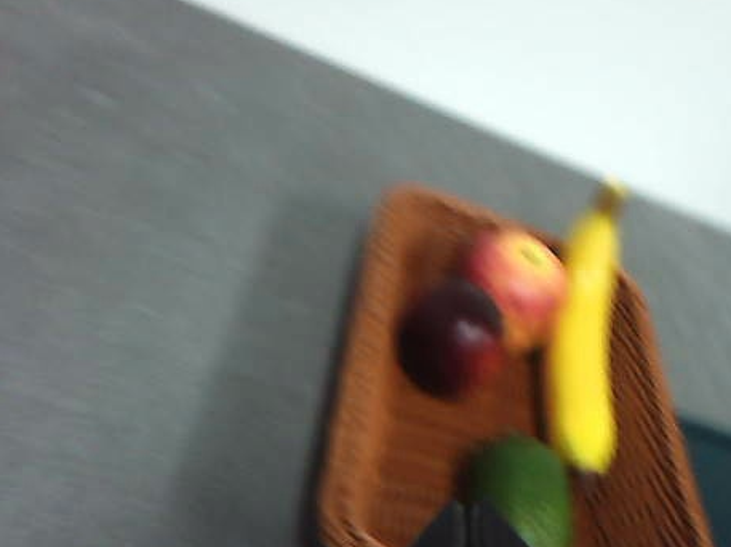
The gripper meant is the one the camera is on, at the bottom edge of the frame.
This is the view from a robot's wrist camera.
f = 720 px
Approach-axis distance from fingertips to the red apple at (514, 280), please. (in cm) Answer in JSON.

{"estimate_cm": 31.7}

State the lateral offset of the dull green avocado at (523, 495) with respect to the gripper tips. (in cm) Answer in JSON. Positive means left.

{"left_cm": -2.4}

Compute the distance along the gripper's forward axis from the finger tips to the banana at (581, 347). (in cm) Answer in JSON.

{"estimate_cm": 32.0}

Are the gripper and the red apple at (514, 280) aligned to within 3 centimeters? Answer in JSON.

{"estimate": false}

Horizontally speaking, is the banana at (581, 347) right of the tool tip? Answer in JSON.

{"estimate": true}

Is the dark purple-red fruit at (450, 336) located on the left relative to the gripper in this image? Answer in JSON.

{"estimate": true}

